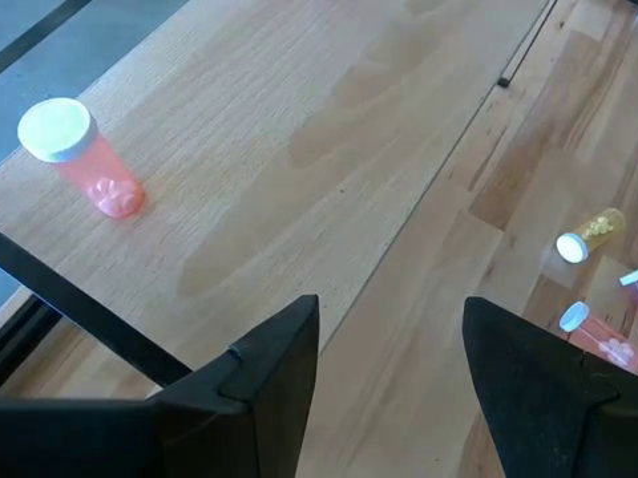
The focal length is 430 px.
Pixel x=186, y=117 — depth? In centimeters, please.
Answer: About 25.0 centimeters
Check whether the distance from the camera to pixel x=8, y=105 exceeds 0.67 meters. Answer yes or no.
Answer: Yes
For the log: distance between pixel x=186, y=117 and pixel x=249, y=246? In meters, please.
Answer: About 0.087 meters
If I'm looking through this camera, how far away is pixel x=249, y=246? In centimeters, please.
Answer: About 22.0 centimeters
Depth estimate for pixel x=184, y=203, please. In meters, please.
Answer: About 0.229 meters
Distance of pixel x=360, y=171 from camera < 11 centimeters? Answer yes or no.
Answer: No
